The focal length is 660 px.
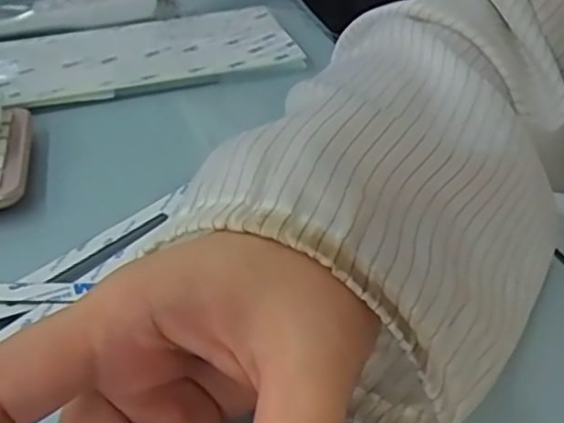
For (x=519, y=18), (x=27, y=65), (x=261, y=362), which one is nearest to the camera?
(x=261, y=362)

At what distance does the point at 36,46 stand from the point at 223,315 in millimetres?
434

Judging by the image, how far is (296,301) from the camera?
0.530ft

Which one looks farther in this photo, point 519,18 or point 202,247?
point 519,18

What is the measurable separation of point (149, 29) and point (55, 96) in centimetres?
12.4

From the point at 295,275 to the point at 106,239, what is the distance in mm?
156

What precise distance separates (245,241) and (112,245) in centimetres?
14.2

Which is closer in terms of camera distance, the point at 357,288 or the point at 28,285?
the point at 357,288

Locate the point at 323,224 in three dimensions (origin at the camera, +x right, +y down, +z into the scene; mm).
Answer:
(11, 3, 174)

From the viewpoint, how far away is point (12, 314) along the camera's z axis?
0.26 meters

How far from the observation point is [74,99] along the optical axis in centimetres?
43.7

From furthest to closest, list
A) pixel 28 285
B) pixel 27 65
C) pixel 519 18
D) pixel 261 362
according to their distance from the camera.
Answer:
pixel 27 65
pixel 519 18
pixel 28 285
pixel 261 362

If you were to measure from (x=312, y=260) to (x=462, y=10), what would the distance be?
20.0cm

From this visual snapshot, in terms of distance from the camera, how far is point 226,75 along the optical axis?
44.7 centimetres

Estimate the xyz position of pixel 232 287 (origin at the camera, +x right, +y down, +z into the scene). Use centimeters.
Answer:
(-1.2, 1.9, 16.2)

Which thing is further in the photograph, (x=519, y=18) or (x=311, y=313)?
(x=519, y=18)

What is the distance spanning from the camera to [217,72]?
44.6cm

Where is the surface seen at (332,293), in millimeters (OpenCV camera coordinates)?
(13, 20, 164)

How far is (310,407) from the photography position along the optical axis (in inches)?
5.96

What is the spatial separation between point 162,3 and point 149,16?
30mm

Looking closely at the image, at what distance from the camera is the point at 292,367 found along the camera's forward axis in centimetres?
15.4

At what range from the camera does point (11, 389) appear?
0.459 feet

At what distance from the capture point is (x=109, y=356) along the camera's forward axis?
0.15m
